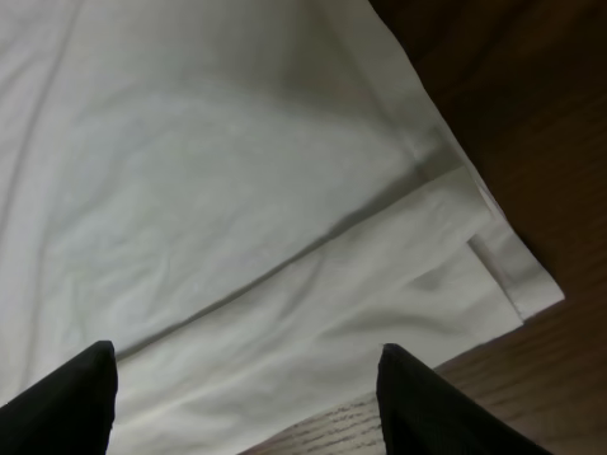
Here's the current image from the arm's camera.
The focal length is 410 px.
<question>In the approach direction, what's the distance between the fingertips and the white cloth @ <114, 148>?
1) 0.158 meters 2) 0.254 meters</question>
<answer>1)</answer>
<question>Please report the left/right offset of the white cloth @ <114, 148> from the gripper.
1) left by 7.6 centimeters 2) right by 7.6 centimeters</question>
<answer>1)</answer>
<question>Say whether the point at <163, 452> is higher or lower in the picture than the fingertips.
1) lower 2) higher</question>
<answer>1)</answer>
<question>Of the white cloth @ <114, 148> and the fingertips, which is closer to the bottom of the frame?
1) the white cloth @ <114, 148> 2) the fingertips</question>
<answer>2)</answer>
